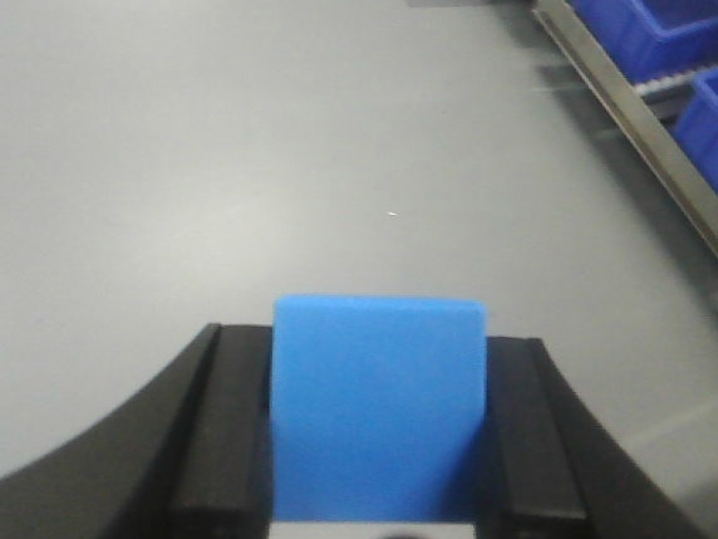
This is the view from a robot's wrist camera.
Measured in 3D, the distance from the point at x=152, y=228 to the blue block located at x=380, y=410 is 1.232 meters.
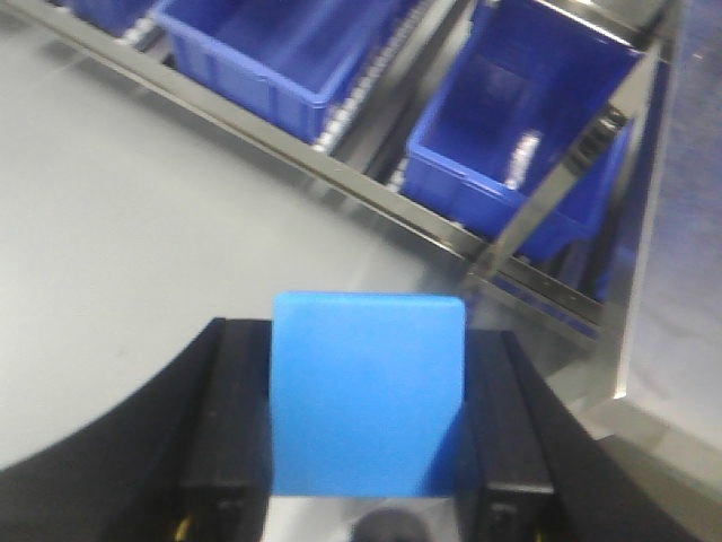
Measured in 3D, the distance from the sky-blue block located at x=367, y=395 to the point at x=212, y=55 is 0.986 meters.
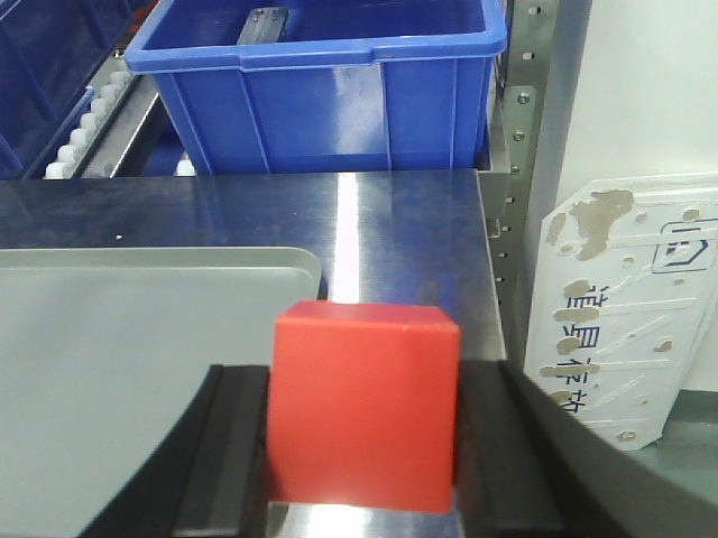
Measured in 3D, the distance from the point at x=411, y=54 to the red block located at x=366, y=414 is 0.446 meters.
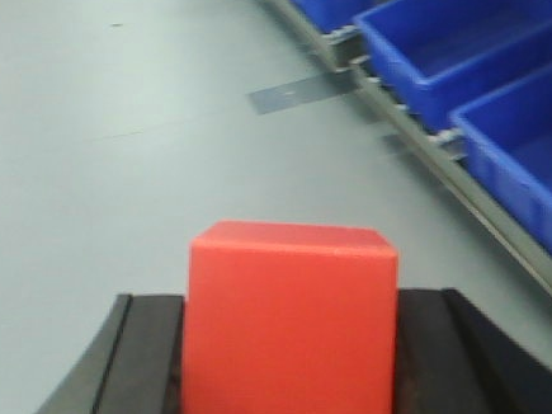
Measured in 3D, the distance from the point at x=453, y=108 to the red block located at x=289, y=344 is 1.345 meters.
